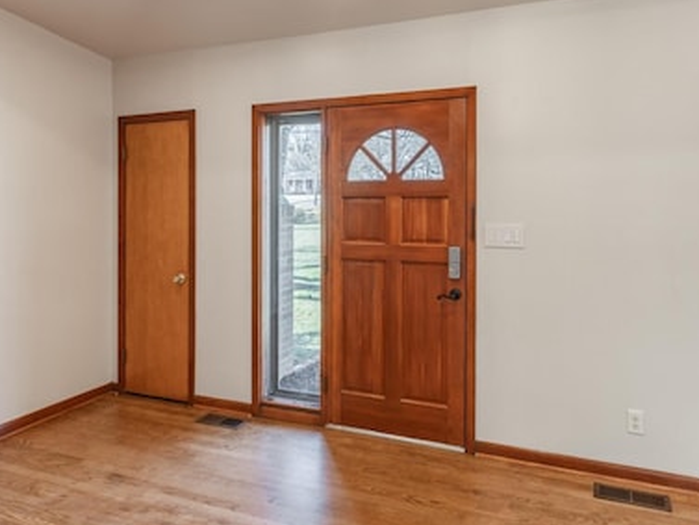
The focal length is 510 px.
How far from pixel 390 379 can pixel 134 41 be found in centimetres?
287

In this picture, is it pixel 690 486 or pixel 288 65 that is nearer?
pixel 690 486

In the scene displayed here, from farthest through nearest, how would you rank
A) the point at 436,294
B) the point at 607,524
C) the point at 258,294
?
the point at 258,294
the point at 436,294
the point at 607,524

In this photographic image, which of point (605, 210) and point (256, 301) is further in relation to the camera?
point (256, 301)

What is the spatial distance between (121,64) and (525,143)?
309 centimetres

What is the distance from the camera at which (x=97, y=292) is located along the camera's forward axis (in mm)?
4052

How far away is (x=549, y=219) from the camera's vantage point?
2634mm

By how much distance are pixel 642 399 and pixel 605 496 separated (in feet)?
1.64

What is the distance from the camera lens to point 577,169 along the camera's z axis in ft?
8.32

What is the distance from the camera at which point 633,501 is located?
2.42 meters

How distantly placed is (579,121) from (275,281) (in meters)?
2.22

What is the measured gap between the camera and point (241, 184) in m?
3.51

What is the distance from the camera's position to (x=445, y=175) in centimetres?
287

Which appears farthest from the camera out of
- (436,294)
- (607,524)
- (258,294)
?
(258,294)

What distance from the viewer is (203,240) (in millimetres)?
3693

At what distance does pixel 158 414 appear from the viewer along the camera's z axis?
375 cm

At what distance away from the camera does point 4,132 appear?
3.35m

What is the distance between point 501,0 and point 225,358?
2898mm

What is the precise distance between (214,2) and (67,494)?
2712 mm

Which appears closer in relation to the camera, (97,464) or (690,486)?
(690,486)

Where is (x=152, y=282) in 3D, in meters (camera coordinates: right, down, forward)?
(-1.43, 0.13, 3.96)

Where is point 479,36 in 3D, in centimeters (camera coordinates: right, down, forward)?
(74, -129, 269)

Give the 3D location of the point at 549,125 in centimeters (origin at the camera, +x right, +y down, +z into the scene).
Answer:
(109, -75, 258)
